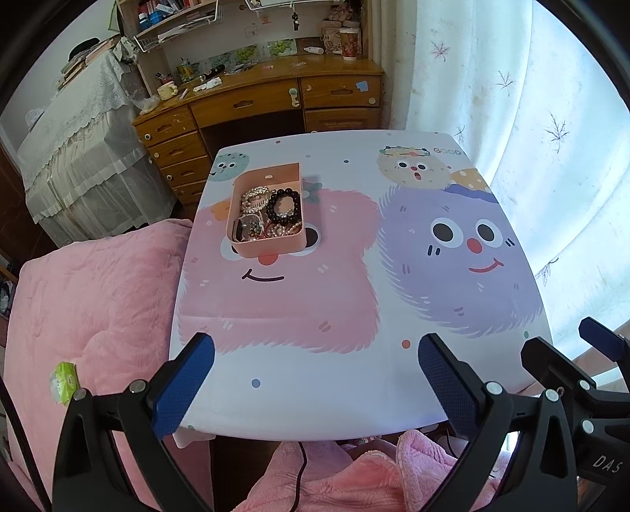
distance from the pink cartoon monster at (275, 299) to the wooden desk at (267, 98) = 0.891m
depth of the pink rectangular jewelry box at (267, 245) = 0.374m
camera depth of the wooden desk at (267, 98) = 0.821m
deeper object, the pink cartoon monster at (275, 299) vs the table at (315, 394) = the pink cartoon monster
est. distance the point at (134, 316) to the pink rectangular jewelry box at (267, 245) = 0.471m
